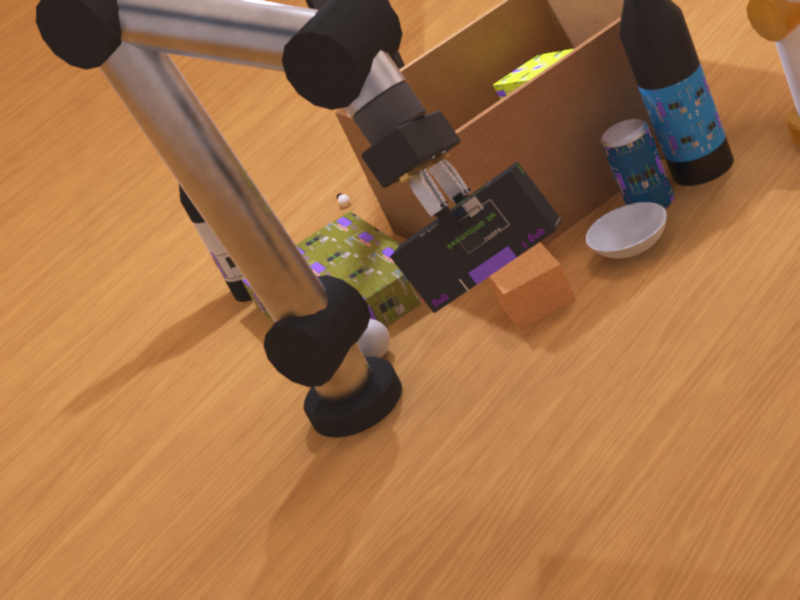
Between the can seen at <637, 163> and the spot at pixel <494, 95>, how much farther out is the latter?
Approximately 0.34 m
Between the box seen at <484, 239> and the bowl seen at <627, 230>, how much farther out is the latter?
Approximately 0.38 m
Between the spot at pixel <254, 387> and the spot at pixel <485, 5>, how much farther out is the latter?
Approximately 0.88 m
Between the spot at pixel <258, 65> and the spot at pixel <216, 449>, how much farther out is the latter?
Approximately 0.34 m
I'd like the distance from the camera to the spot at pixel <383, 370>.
Approximately 1.97 m
